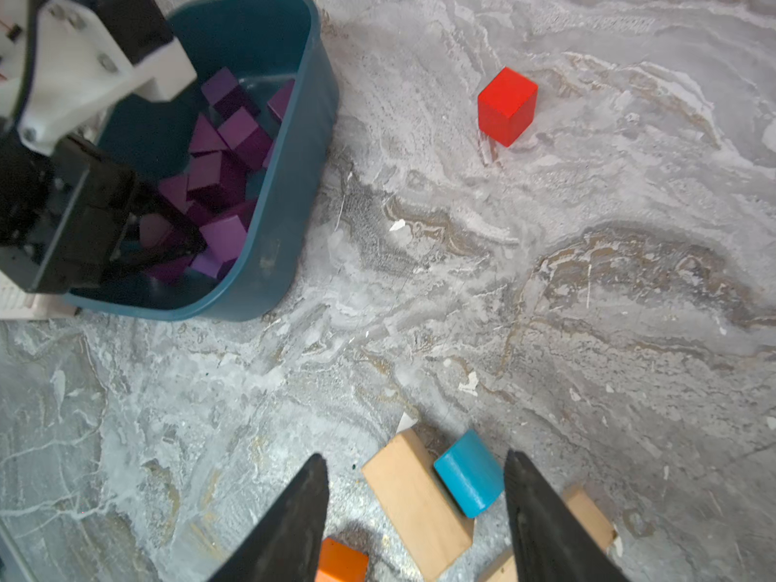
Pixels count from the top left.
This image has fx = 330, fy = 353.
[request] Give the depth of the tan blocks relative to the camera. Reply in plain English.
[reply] Approximately 0.168 m.
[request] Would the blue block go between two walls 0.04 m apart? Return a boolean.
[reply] true
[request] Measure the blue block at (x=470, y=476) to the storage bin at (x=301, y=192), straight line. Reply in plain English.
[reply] Around 0.207 m.
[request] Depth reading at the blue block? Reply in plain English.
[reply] Estimated at 0.167 m.
